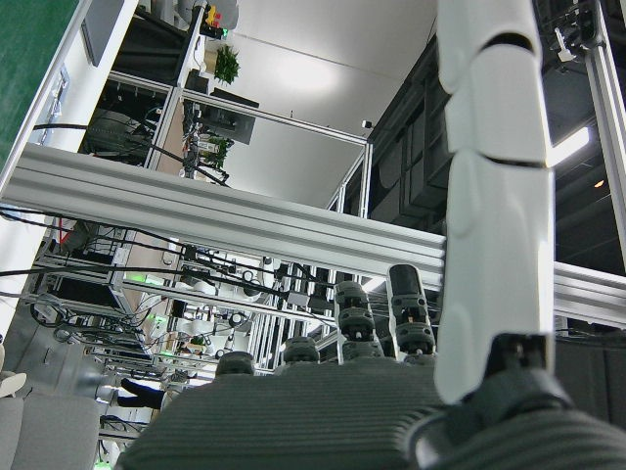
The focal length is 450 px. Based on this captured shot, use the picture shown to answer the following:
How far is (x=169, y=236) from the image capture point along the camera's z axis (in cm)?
47.9

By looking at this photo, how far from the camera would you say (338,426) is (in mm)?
92

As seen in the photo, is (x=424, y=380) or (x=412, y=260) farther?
(x=412, y=260)

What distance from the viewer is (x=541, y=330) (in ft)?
0.29

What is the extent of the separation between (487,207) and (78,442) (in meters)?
1.88

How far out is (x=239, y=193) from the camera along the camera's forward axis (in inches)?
19.18

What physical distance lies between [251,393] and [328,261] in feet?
1.25

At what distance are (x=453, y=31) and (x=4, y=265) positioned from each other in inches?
41.08

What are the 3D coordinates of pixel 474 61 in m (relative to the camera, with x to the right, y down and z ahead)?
(0.047, -0.052, 0.133)

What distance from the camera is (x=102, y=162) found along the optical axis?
46.5 centimetres

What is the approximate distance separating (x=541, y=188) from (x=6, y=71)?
12.39 inches

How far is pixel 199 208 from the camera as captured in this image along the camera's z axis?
1.544ft

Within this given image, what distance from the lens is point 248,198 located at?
19.17 inches

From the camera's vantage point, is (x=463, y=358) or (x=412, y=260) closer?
(x=463, y=358)

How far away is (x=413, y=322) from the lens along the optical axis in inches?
9.69

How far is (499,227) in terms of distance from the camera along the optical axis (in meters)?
0.11

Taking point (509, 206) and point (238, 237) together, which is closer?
point (509, 206)

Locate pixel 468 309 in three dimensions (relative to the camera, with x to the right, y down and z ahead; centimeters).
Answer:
(3.1, 1.5, 9.3)

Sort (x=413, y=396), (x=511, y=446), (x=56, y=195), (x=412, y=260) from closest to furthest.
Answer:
(x=511, y=446)
(x=413, y=396)
(x=56, y=195)
(x=412, y=260)

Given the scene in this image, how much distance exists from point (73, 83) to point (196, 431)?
3.802 ft

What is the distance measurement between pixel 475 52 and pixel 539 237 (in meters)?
0.06

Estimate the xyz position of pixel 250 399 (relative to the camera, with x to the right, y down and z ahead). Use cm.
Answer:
(-1.6, 4.1, 11.7)

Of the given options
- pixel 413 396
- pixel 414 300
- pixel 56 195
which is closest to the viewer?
pixel 413 396
